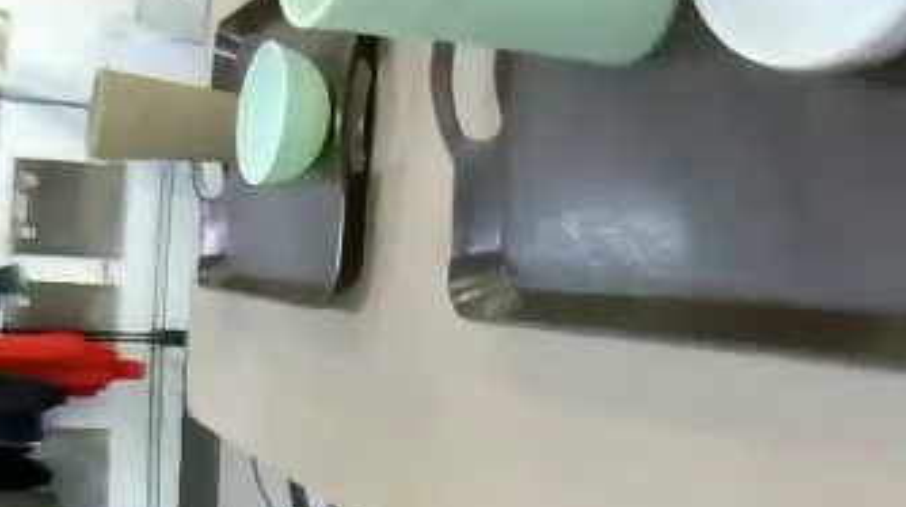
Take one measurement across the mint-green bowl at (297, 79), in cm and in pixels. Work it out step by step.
Physical size ≈ 10.1 cm
Opposite edges: (283, 47), (283, 180)
Size in the image = 180 - 47 = 133 px
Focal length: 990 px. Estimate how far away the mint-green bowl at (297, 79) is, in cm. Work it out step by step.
Distance = focal length * physical size / size in the image = 990 * 10.1 / 133 = 75.2 cm
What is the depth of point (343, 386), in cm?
74.3
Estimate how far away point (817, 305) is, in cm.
35.0
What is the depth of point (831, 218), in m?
0.345
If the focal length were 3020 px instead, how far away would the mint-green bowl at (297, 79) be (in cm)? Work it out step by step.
Distance = focal length * physical size / size in the image = 3020 * 10.1 / 133 = 229.3 cm
